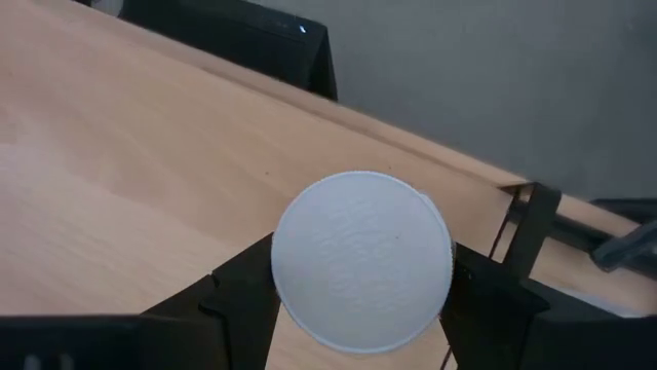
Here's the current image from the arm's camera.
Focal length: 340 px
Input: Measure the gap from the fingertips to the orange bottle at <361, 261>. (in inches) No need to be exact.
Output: About 1 in.
